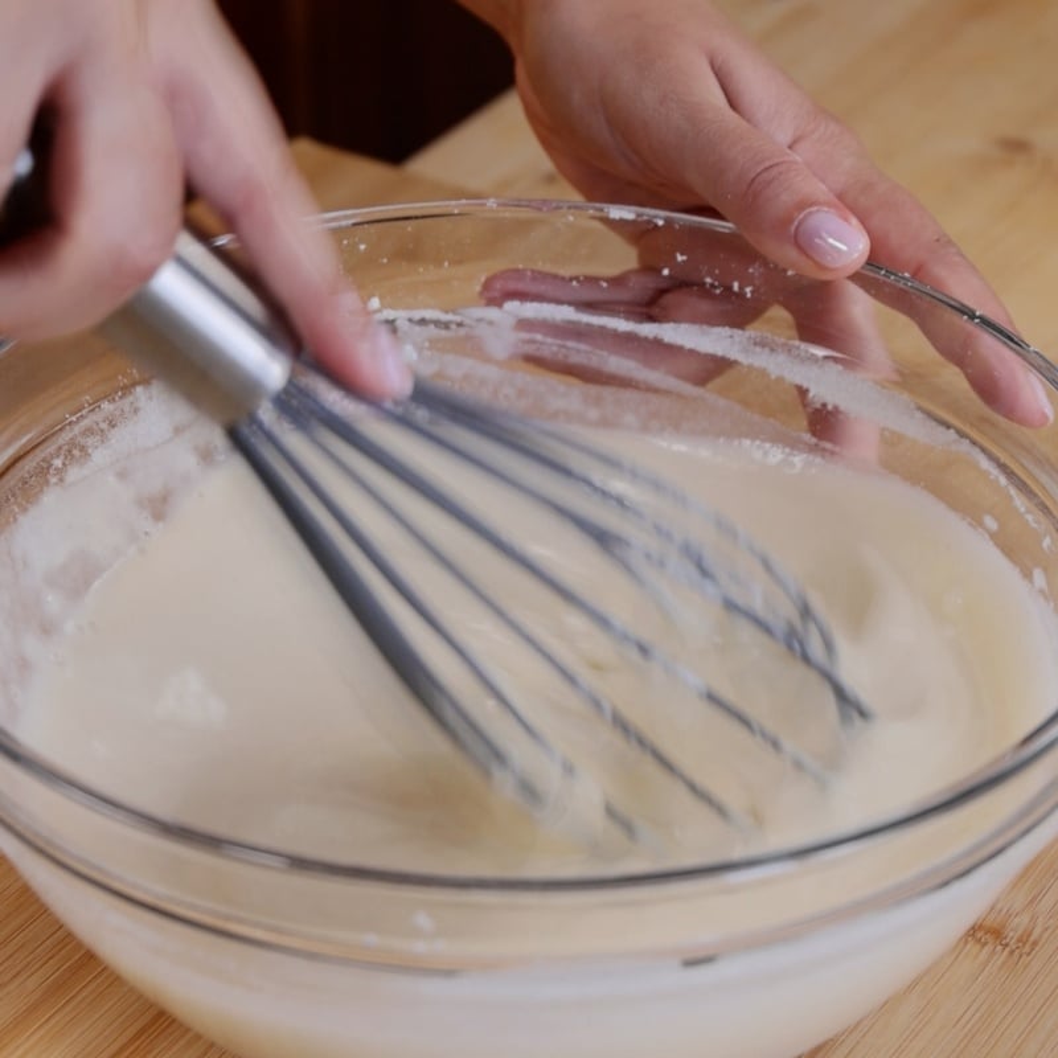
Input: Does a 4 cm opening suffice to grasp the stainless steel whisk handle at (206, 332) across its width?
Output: Yes.
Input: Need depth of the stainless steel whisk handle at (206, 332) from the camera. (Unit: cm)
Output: 45.0
